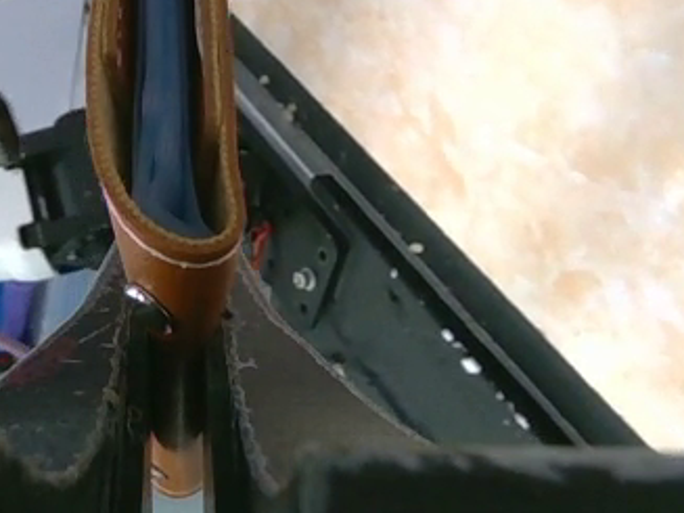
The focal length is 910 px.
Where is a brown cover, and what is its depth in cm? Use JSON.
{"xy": [180, 266], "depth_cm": 8.8}
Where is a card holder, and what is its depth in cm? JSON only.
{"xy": [162, 124], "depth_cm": 9.4}
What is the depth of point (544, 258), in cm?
38.1
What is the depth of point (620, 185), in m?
0.34
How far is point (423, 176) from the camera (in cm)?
44.4
